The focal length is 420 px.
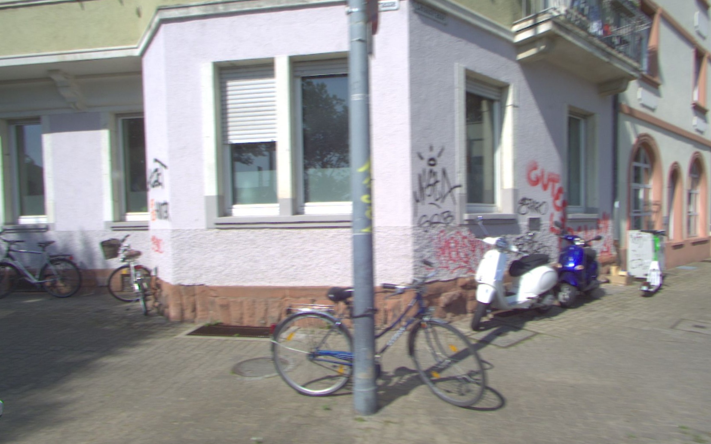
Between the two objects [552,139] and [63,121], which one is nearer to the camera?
[552,139]

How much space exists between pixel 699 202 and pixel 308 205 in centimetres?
1504

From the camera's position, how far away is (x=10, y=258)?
816 cm

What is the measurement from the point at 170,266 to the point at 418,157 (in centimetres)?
387

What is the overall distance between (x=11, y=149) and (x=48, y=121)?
1124mm

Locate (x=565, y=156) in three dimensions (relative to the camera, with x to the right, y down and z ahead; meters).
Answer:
(3.94, -1.18, 7.78)

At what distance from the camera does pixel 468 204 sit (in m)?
6.05

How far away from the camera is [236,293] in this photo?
229 inches

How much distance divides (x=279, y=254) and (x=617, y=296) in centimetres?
630

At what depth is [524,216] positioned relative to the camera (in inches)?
272

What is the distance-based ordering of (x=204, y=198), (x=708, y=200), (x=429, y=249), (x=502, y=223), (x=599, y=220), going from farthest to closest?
(x=708, y=200)
(x=599, y=220)
(x=502, y=223)
(x=204, y=198)
(x=429, y=249)

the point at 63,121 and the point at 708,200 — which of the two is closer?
the point at 63,121

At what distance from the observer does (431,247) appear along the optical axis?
18.2 feet

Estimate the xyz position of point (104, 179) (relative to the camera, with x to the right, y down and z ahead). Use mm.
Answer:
(-4816, -777, 8414)

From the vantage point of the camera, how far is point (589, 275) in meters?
7.01

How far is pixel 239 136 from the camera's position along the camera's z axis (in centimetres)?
603

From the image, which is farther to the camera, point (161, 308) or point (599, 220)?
point (599, 220)

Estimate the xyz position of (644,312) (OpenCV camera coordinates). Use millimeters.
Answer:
(4419, 1337, 6204)

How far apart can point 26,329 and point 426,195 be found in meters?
5.66

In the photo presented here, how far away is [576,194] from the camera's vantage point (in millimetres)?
8986

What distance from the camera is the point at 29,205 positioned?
9.22 meters

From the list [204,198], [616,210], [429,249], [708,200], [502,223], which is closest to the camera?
[429,249]

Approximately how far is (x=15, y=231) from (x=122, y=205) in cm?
229
